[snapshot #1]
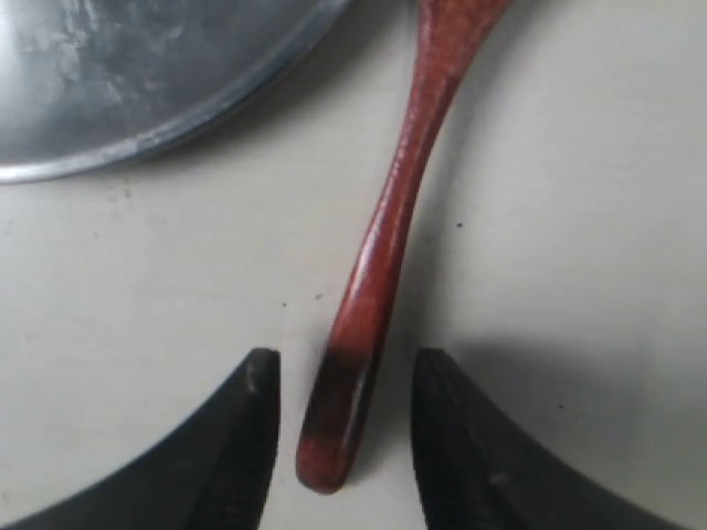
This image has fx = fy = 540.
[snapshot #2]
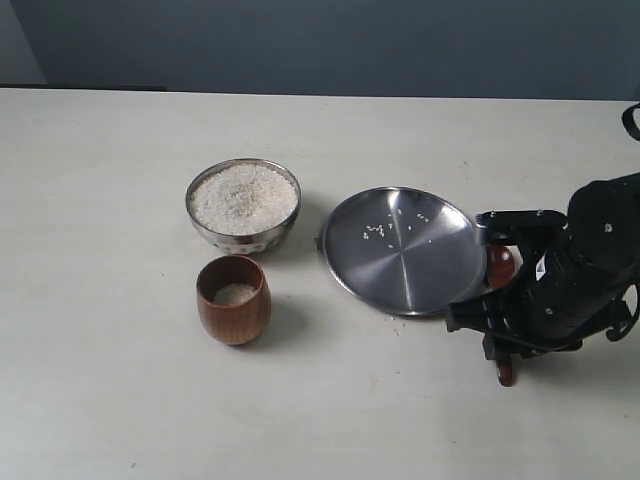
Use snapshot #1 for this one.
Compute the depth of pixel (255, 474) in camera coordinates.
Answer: 0.093 m
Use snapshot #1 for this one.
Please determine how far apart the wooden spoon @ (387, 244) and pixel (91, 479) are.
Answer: 0.102 m
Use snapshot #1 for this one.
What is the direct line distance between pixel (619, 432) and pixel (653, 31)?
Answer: 0.097 m
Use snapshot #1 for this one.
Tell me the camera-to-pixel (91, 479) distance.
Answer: 0.145 m
